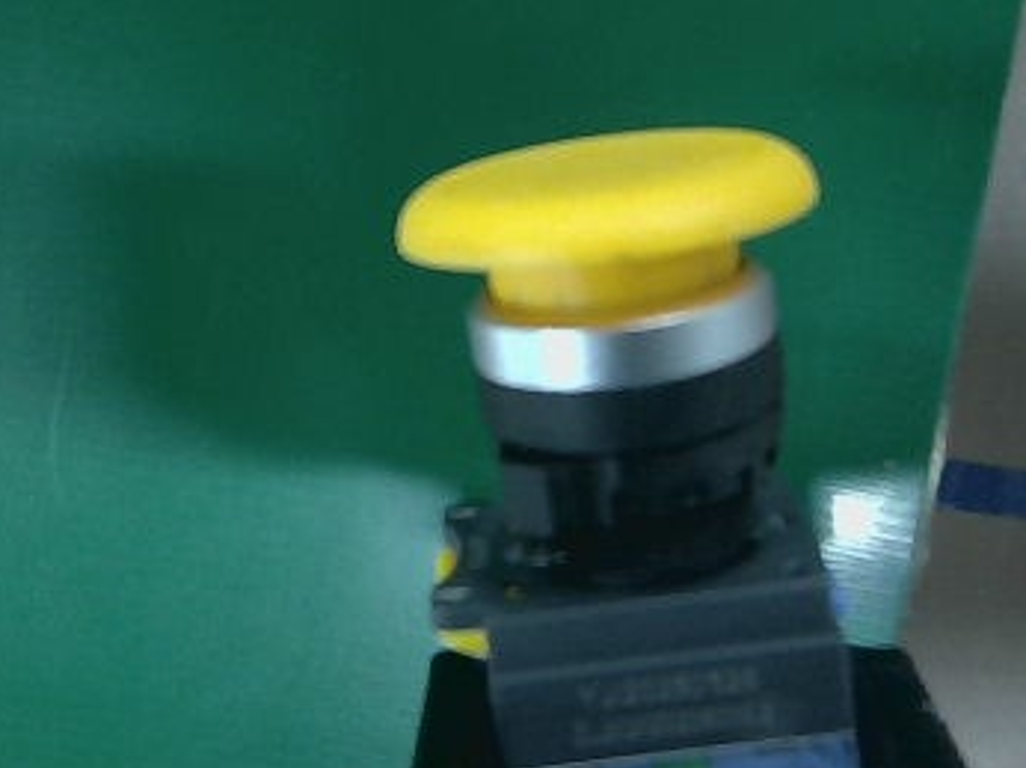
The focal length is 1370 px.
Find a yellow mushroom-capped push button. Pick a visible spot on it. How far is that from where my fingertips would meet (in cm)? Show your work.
Where the fingertips would meet: at (666, 732), depth ≈ 16.0 cm
Yellow mushroom-capped push button: at (600, 226), depth ≈ 12.8 cm
Forward = object depth − fingertip depth = 12.8 − 16.0 = -3.2 cm
Right of the fingertips ≈ -0.9 cm
Down from the fingertips ≈ -5.9 cm
Straight-line distance = √(forward² + right² + down²) = √((-3.2)² + (-0.9)² + (-5.9)²) = 6.8 cm
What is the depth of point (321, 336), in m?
0.190
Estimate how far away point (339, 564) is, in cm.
19.4
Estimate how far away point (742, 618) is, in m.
0.128
